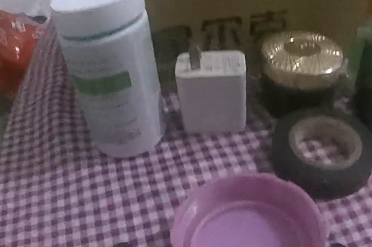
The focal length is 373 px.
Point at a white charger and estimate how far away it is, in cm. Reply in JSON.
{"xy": [211, 90], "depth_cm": 22.4}
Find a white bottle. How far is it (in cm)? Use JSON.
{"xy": [108, 63], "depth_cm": 18.0}
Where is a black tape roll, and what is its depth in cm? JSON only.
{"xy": [325, 152], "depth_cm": 23.6}
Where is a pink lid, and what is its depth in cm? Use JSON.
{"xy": [249, 241], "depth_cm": 18.3}
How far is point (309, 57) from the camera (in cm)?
23.8
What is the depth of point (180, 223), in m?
0.18
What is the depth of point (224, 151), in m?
0.24
